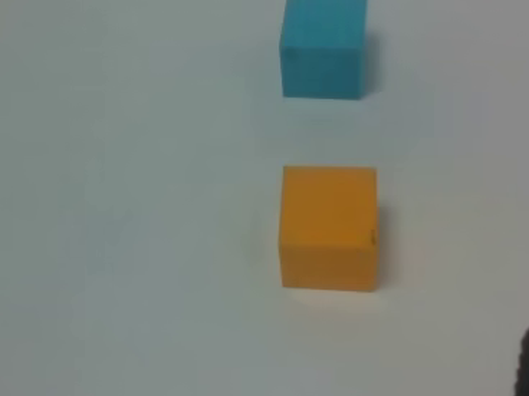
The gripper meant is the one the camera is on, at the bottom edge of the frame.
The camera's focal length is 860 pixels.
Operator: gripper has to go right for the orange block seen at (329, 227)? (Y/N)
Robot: Y
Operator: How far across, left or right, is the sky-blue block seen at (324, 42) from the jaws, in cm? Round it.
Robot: right 8 centimetres
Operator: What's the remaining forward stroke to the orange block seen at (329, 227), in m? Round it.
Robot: 0.22 metres
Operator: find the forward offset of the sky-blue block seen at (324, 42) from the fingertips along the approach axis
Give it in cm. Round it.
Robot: 30 centimetres
